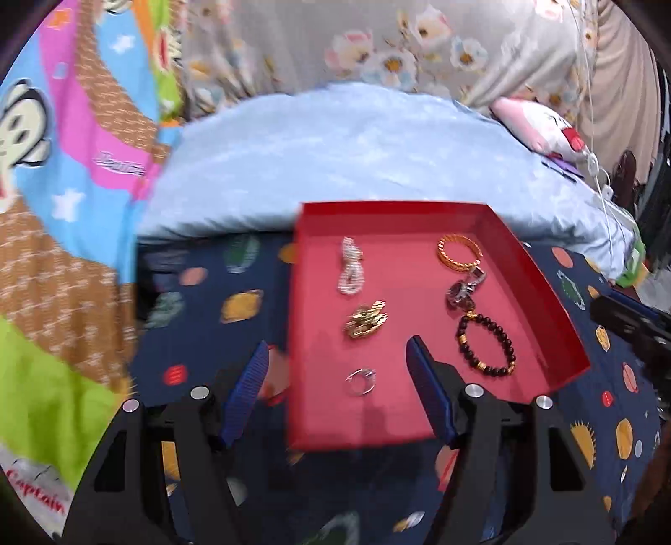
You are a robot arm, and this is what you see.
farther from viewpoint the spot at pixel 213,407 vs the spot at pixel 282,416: The spot at pixel 282,416
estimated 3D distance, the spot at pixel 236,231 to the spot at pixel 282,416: 21.9 cm
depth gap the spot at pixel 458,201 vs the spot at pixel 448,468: 18.4 cm
